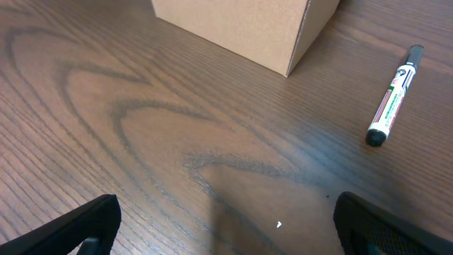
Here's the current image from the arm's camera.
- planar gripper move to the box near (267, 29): right 4 centimetres, up 6 centimetres
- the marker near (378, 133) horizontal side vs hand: right
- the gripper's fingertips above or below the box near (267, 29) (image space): below
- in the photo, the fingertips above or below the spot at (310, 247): above
